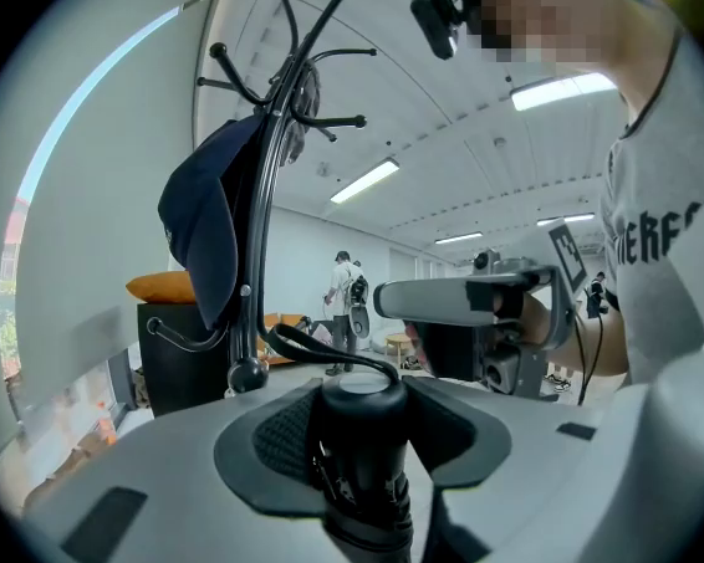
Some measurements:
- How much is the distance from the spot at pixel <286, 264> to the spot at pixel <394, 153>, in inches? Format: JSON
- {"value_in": 91.5}
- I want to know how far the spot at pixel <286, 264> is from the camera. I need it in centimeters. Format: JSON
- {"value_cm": 311.0}
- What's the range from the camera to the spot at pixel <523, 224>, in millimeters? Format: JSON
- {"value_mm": 3162}
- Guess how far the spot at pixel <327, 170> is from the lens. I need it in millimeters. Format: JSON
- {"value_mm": 2393}
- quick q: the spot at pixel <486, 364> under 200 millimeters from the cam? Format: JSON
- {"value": true}
